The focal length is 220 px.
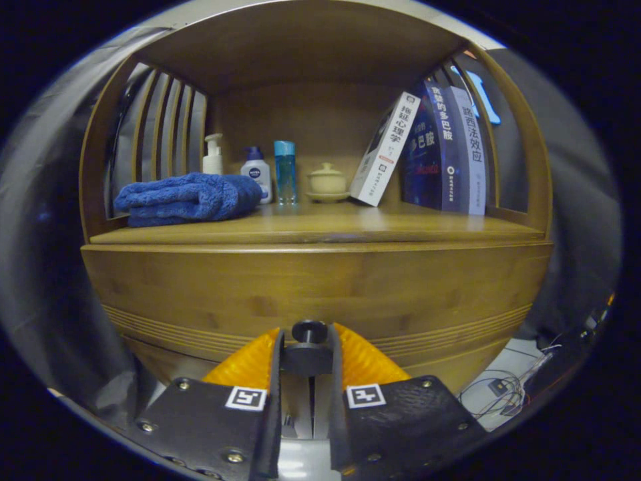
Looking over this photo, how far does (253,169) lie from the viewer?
402mm

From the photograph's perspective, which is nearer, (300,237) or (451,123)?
(300,237)

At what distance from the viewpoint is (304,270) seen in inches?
5.83

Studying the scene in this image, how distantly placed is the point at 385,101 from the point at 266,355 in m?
0.61

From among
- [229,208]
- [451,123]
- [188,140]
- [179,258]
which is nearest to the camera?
[179,258]

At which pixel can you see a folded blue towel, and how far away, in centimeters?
(188, 198), 19.8 centimeters

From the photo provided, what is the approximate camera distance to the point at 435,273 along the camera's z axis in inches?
5.91

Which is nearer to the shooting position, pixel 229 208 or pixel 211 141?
pixel 229 208

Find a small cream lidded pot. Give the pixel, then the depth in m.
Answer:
[327, 182], 0.374 m

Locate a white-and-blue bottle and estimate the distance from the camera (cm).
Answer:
(256,172), 40.5 cm

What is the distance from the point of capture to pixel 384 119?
377 millimetres

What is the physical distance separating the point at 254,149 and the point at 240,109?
0.597 ft

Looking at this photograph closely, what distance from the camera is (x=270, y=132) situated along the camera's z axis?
1.483 feet

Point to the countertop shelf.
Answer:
(343, 226)

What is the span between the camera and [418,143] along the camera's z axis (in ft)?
1.09

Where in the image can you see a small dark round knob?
(309,332)

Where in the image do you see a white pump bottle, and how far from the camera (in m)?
(214, 155), 0.389 m

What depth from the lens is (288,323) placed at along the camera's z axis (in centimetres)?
15.4

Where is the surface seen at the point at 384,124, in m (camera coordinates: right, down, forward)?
(0.122, -0.248, 0.341)

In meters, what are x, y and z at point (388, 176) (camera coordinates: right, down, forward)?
(0.106, -0.113, 0.312)

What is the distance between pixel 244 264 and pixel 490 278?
208 millimetres

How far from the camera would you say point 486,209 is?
25.8 cm

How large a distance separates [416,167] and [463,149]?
120 mm
